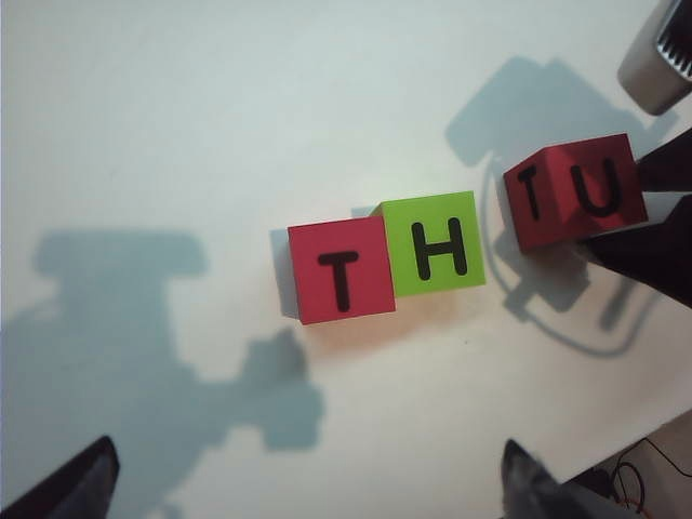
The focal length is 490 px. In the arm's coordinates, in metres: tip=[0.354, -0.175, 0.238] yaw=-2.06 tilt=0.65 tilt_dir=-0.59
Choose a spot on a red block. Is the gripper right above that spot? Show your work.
Red block: at (342, 275)
Spot straight below the gripper: (313, 369)
Error right in the picture ~ 0.013 m
Error up in the picture ~ 0.051 m
Picture right, in the arm's axes = (cos(yaw), sin(yaw)) = (cos(-2.06), sin(-2.06)) = (-0.470, -0.883)
Picture up, in the arm's axes = (-sin(yaw), cos(yaw)) = (0.883, -0.470)
Move = error right * picture right + error up * picture up = 0.013 * (-0.470, -0.883) + 0.051 * (0.883, -0.470) = (0.039, -0.035) m
Target = tip + move = (0.354, -0.175) + (0.039, -0.035) = (0.393, -0.210) m
Distance to move = sqrt(0.039**2 + (-0.035)**2) = 0.052 m
Lined up (within 0.02 m)? 0.052 >= 0.02, so no
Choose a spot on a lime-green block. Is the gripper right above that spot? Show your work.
Lime-green block: at (440, 222)
Spot straight below the gripper: (313, 369)
Error right in the picture ~ 0.064 m
Error up in the picture ~ 0.082 m
Picture right, in the arm's axes = (cos(yaw), sin(yaw)) = (cos(-2.06), sin(-2.06)) = (-0.470, -0.883)
Picture up, in the arm's axes = (-sin(yaw), cos(yaw)) = (0.883, -0.470)
Move = error right * picture right + error up * picture up = 0.064 * (-0.470, -0.883) + 0.082 * (0.883, -0.470) = (0.042, -0.095) m
Target = tip + move = (0.354, -0.175) + (0.042, -0.095) = (0.396, -0.270) m
Distance to move = sqrt(0.042**2 + (-0.095)**2) = 0.104 m
Lined up (within 0.02 m)? 0.104 >= 0.02, so no
